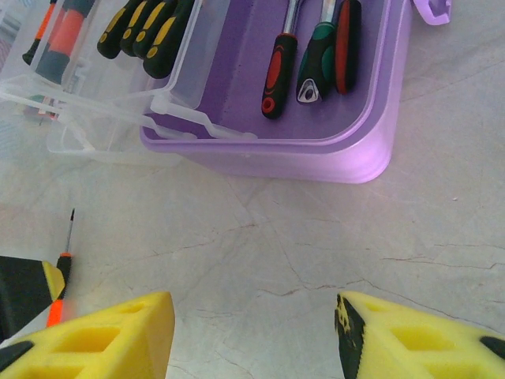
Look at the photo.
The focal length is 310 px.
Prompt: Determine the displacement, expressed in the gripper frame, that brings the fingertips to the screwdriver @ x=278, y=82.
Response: 1.9 centimetres to the right, 4.3 centimetres up and 17.1 centimetres forward

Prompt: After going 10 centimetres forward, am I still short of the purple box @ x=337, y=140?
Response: no

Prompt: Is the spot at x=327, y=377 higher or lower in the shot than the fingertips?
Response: lower

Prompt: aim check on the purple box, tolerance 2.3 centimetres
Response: no

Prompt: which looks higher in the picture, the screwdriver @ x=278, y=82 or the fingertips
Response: the screwdriver @ x=278, y=82

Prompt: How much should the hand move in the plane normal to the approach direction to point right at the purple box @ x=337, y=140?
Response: 3.5 centimetres to the right and 3.4 centimetres up

